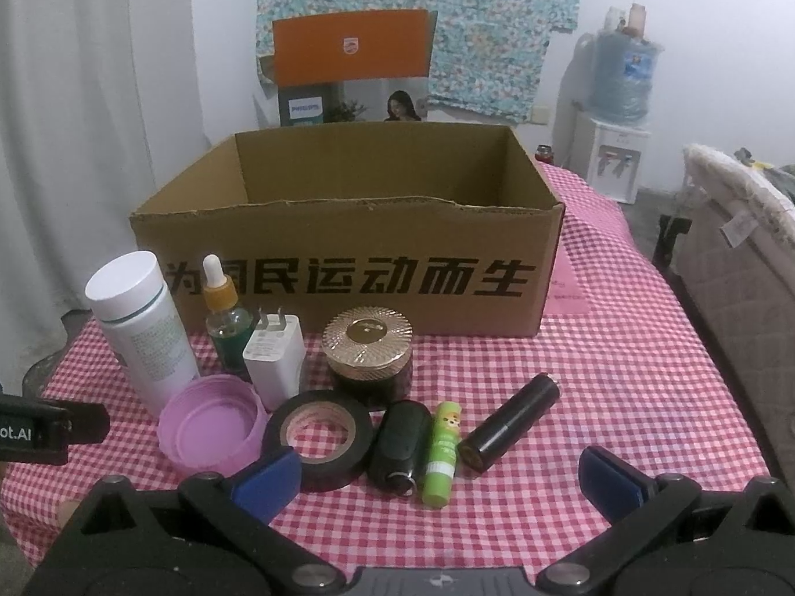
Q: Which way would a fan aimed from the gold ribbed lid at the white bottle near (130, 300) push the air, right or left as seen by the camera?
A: left
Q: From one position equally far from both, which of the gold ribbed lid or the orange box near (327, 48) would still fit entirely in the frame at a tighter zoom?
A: the gold ribbed lid
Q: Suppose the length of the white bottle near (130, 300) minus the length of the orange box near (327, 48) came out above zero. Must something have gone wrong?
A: yes
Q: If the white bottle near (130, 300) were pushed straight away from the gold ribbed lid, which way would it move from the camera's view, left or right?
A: left
